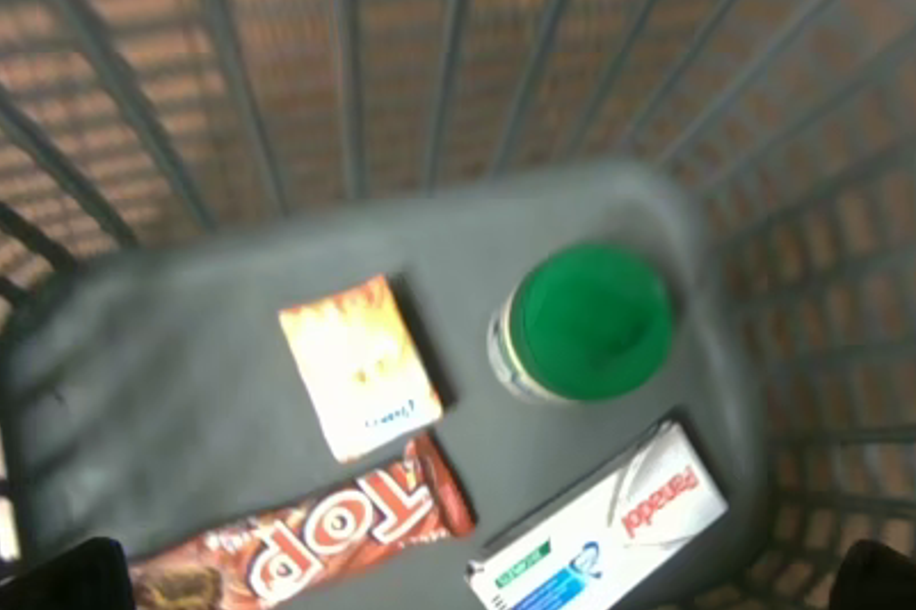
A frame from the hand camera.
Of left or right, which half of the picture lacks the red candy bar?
right

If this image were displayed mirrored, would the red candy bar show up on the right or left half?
right

